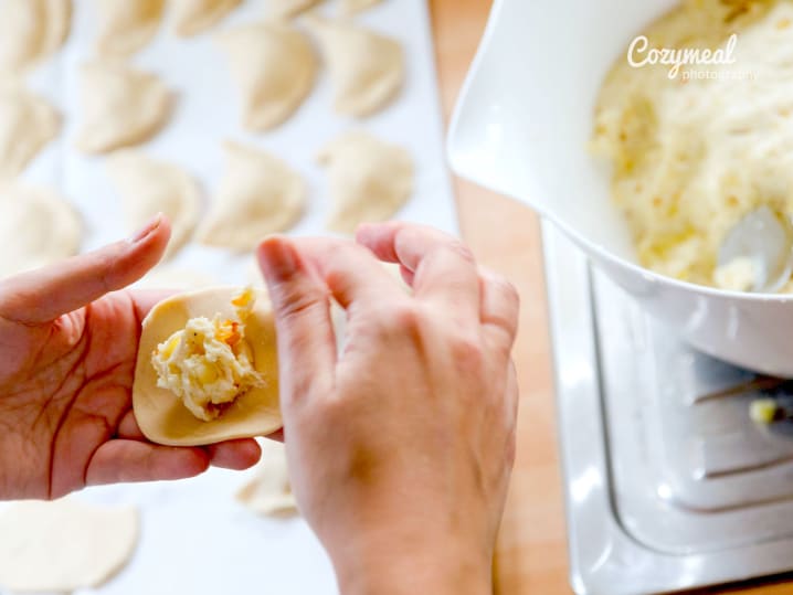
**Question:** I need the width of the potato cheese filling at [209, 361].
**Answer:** Approx. 51 millimeters

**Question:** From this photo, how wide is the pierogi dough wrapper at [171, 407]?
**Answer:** Approx. 69 millimeters

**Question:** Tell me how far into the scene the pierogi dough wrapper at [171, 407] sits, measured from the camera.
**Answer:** Approx. 579 millimeters

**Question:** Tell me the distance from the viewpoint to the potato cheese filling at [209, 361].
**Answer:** Approx. 556 millimeters

